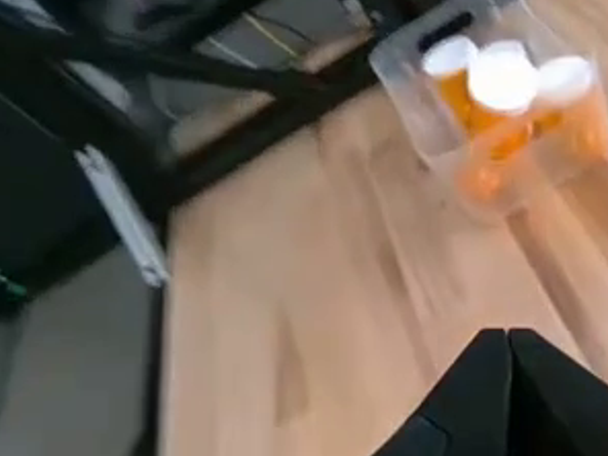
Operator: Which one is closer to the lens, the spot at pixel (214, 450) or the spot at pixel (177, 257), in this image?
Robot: The spot at pixel (214, 450), it seems.
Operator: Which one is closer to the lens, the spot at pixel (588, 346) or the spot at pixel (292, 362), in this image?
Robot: The spot at pixel (588, 346), it seems.
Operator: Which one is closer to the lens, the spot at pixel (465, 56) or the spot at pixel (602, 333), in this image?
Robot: The spot at pixel (602, 333), it seems.
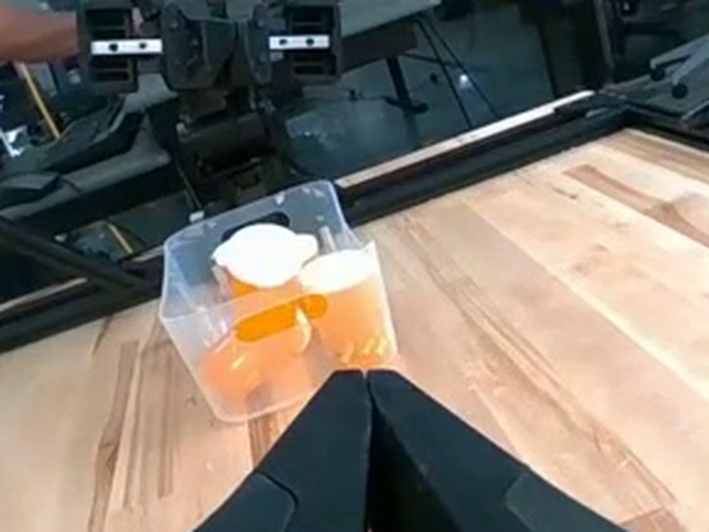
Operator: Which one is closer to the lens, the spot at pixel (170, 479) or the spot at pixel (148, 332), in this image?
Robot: The spot at pixel (170, 479), it seems.
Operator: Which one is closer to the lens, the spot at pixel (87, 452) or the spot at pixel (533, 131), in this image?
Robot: The spot at pixel (87, 452), it seems.
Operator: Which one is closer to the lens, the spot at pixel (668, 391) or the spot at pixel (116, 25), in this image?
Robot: The spot at pixel (668, 391), it seems.
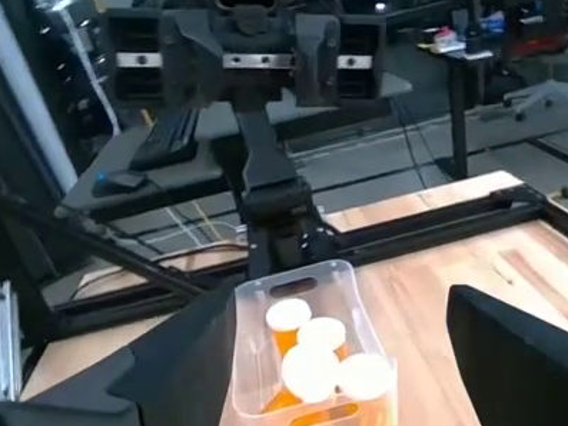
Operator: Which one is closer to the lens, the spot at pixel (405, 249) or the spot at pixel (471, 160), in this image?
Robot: The spot at pixel (405, 249), it seems.
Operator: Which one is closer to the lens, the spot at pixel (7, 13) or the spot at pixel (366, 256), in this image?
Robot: The spot at pixel (366, 256), it seems.
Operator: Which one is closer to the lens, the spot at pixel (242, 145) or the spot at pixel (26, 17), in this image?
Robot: The spot at pixel (242, 145), it seems.
